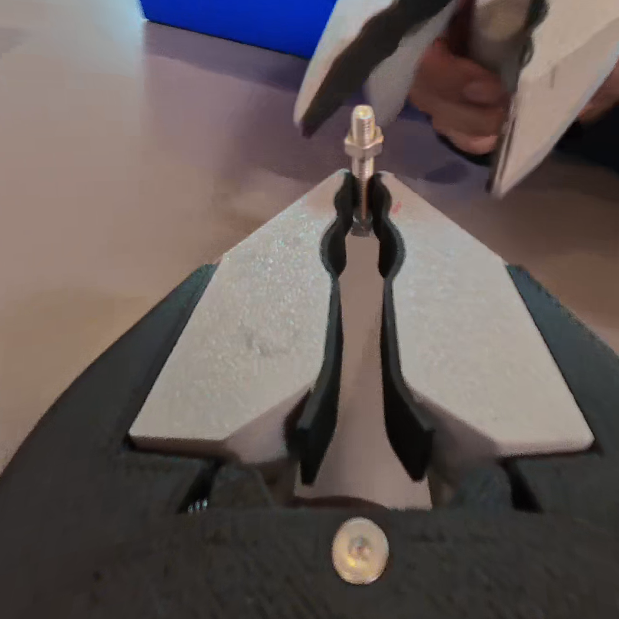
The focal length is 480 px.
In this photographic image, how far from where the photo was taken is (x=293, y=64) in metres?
0.311

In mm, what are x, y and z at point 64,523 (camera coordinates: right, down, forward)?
(-28, 23, 65)

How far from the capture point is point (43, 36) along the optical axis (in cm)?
30.1

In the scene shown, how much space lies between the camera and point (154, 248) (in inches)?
8.77

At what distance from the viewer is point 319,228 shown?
4.13 inches

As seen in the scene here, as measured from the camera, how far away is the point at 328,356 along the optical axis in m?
0.079

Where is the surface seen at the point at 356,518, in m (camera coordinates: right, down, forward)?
(0.006, 0.022, 0.057)

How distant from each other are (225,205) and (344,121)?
0.101m

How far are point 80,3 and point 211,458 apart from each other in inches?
15.02

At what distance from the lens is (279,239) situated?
0.339 feet

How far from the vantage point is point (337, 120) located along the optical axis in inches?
11.12

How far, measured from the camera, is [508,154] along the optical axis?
0.099 meters

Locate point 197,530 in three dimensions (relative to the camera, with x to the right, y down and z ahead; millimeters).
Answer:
(-11, 23, 59)

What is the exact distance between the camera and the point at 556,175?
27.5 cm
